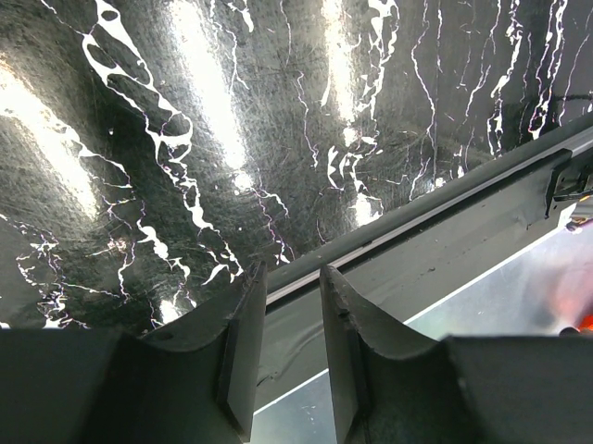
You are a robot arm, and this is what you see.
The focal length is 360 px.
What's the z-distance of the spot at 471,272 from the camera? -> About 0.44 m
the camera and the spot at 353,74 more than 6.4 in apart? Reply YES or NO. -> YES
